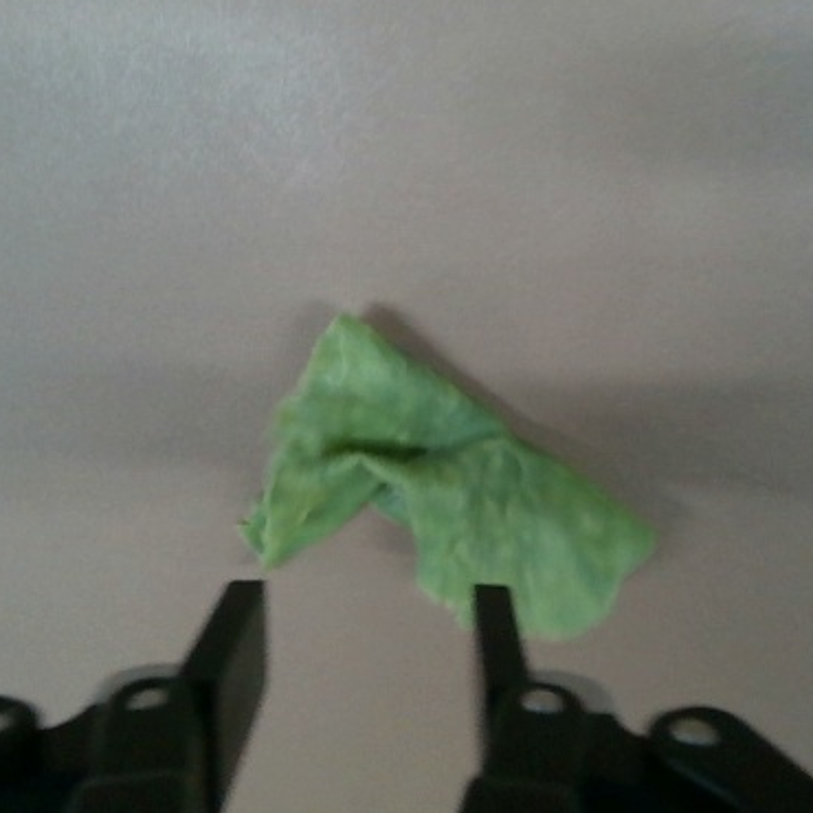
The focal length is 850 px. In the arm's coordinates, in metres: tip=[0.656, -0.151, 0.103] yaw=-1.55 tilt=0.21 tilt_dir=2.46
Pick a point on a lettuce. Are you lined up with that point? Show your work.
Lettuce: at (436, 488)
Spot straight below the gripper: (422, 481)
Offset right in the image ≈ 0.004 m
Offset up in the image ≈ -0.002 m
Image right, in the arm's axes = (cos(yaw), sin(yaw)) = (cos(-1.55), sin(-1.55)) = (0.021, -1.000)
Image up, in the arm's axes = (-sin(yaw), cos(yaw)) = (1.000, 0.021)
Move = offset right * image right + offset up * image up = 0.004 * (0.021, -1.000) + (-0.002) * (1.000, 0.021) = (-0.002, -0.004) m
Goal = tip + move = (0.656, -0.151) + (-0.002, -0.004) = (0.654, -0.155) m
Distance to move = sqrt((-0.002)^2 + (-0.004)^2) = 0.004 m
Lined up (within 0.02 m)? 0.004 < 0.02, so yes
